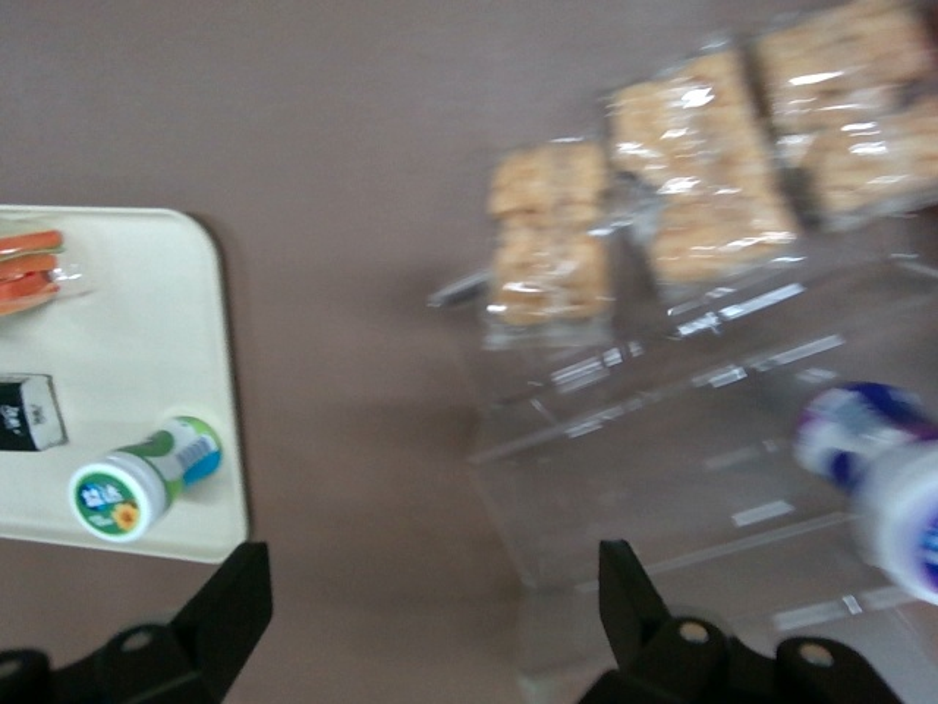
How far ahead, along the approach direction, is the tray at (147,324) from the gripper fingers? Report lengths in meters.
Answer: 0.248
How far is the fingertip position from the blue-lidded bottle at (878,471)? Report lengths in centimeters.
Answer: 15.6
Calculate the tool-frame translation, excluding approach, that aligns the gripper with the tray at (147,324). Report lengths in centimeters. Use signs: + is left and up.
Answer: (22.4, 4.2)
